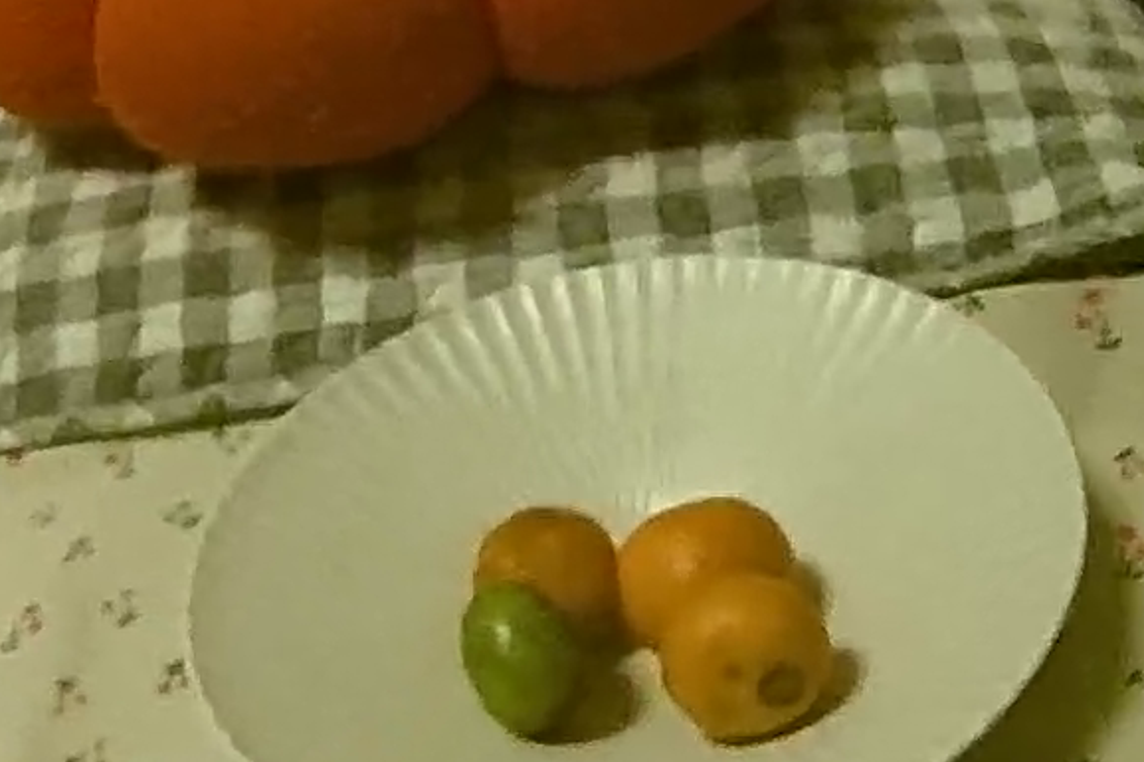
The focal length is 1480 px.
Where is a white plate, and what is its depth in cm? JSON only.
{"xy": [842, 402], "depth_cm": 38.0}
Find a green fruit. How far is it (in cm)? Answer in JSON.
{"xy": [523, 662], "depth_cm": 32.4}
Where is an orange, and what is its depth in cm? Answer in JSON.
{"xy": [743, 652], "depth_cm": 29.9}
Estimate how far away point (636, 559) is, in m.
0.34
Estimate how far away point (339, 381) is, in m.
0.41
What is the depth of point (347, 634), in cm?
35.9
